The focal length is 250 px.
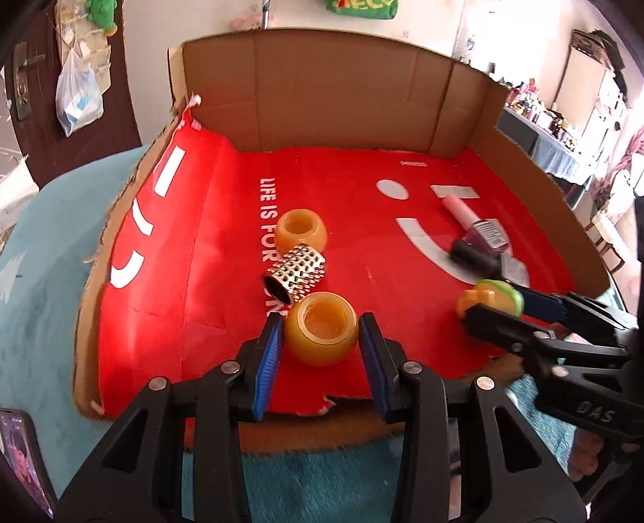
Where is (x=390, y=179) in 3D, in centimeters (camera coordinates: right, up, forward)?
(7.3, 8.1, 24.1)

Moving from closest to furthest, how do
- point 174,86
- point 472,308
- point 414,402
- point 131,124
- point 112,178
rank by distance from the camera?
1. point 414,402
2. point 472,308
3. point 174,86
4. point 112,178
5. point 131,124

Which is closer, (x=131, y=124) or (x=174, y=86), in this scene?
(x=174, y=86)

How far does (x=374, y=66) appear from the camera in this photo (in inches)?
7.51

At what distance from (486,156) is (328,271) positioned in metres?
0.271

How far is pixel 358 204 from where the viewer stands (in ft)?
0.682

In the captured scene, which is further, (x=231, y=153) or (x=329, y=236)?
(x=231, y=153)

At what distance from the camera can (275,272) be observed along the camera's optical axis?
13.0cm

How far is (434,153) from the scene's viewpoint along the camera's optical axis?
28.5 centimetres

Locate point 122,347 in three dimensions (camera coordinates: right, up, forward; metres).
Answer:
(-0.089, -0.041, 0.080)

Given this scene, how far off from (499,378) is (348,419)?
9.0 cm

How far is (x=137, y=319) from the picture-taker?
98 millimetres

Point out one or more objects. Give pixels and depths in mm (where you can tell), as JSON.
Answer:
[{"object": "amber round bead", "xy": [321, 332], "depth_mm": 111}, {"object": "phone", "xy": [24, 458]}, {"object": "studded metal cylinder", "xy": [296, 272], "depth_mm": 132}, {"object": "cardboard box", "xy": [329, 96], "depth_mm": 215}]

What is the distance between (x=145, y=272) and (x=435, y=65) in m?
0.321

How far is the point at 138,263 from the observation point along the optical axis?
11.3 centimetres

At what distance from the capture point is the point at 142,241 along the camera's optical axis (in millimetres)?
120

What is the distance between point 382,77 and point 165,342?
28.7cm

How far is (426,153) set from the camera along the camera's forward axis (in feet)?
0.940
